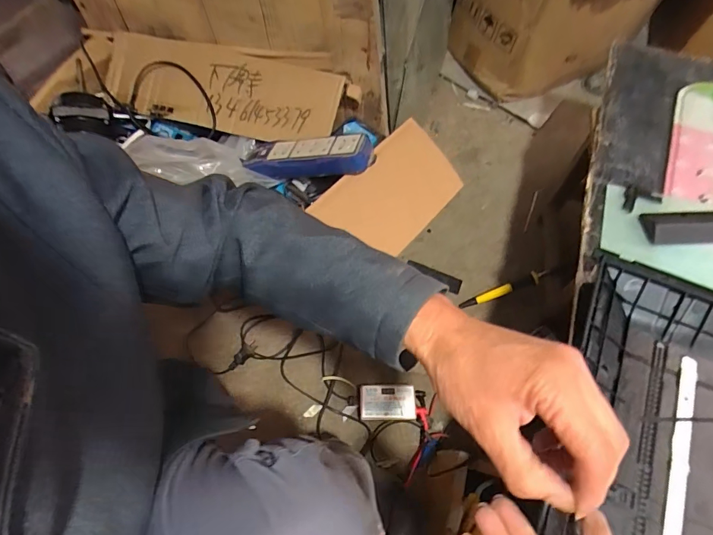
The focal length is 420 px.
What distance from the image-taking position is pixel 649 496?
414mm

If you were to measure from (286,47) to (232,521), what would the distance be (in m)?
0.61

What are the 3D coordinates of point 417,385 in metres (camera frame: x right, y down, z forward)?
(0.110, 0.213, 0.758)

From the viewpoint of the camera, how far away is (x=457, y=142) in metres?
0.99

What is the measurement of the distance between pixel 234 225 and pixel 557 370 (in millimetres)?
256

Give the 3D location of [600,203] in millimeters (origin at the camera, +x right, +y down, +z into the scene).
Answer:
(340, -90, 584)

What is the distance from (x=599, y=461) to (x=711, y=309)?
1.249 feet

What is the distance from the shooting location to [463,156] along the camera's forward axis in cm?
98.5

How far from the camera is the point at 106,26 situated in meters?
0.68

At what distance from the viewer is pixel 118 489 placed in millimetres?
255

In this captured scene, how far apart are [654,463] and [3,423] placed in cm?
53.3

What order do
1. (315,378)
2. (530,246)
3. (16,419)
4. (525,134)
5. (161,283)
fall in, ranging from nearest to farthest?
(16,419) < (161,283) < (315,378) < (530,246) < (525,134)

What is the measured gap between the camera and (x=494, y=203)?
0.91 metres

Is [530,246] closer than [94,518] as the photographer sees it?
No

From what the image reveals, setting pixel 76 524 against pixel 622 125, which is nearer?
pixel 76 524

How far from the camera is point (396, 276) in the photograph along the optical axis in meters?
0.30

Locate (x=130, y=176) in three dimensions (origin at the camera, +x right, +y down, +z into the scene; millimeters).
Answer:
(-151, -61, 280)

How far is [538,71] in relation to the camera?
96.2cm

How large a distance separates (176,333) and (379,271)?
593 mm

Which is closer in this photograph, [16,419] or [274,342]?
[16,419]

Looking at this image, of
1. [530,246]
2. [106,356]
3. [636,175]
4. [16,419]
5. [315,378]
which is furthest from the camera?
[530,246]

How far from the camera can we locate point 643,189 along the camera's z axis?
1.931 feet

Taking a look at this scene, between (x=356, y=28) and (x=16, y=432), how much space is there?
1.937 feet
